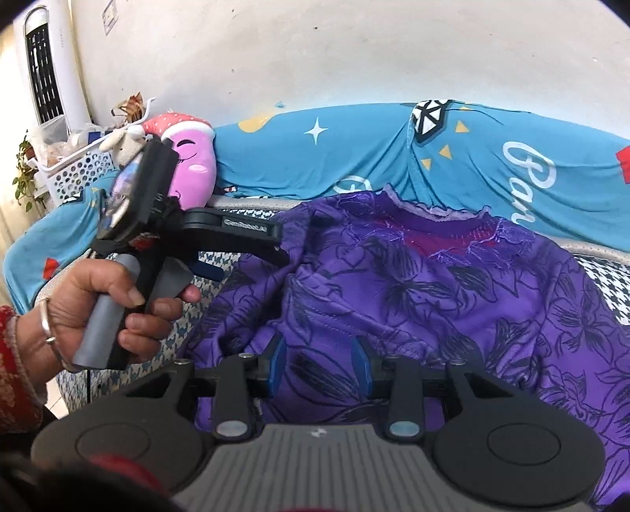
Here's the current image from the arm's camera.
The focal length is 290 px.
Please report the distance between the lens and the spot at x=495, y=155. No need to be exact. 33cm
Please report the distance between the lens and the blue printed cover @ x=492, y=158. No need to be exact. 34cm
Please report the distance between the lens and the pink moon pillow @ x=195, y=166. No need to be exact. 56cm
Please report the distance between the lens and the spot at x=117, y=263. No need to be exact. 17cm
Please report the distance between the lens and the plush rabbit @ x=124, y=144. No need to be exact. 55cm
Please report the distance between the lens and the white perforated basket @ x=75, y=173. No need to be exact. 56cm
